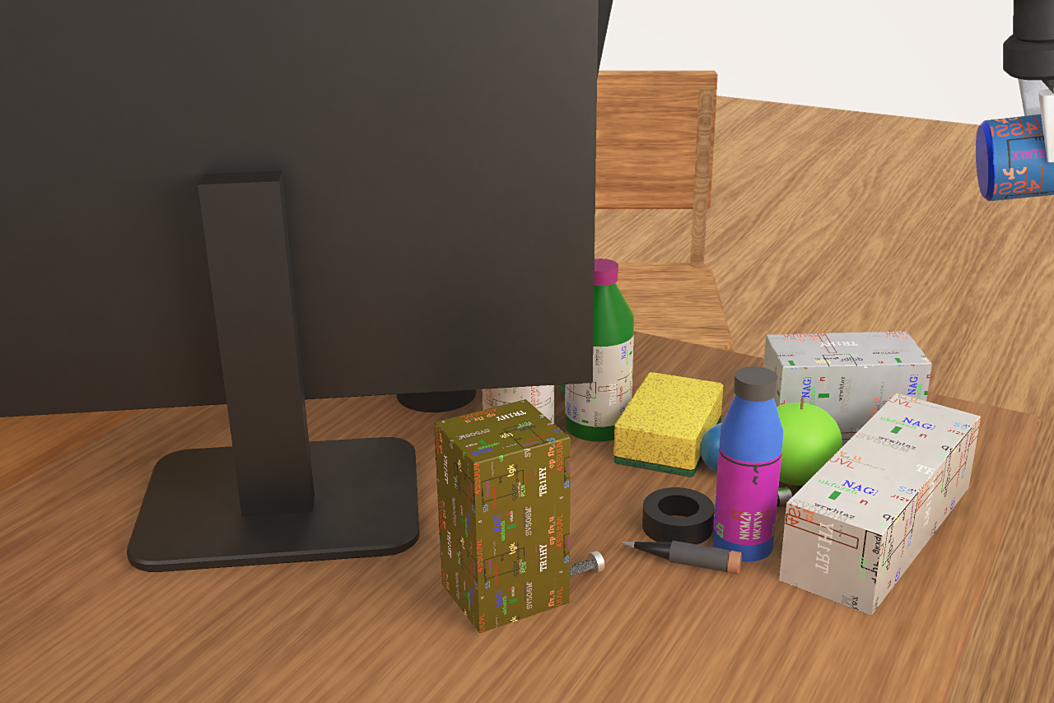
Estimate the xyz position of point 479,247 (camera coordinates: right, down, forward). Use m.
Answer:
(-0.035, -0.078, 0.897)

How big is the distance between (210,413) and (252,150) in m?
0.351

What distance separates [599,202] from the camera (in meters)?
2.389

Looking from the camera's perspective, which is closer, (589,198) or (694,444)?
(589,198)

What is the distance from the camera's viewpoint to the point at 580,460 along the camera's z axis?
3.395 feet

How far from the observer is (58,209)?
0.851 meters

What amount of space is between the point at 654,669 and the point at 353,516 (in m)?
0.277

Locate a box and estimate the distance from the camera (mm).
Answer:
(878, 502), 845 mm

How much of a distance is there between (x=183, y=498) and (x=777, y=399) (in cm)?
50.0

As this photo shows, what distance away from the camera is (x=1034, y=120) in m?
1.078

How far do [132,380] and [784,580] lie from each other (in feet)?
1.665

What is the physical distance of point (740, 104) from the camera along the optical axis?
5492 mm

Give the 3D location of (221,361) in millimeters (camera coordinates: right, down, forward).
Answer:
(-224, 8, 885)

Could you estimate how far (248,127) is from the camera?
0.840 metres

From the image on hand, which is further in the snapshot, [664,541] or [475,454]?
[664,541]

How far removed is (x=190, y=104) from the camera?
830 millimetres

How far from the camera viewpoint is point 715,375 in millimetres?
1179

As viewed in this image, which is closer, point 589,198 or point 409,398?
point 589,198
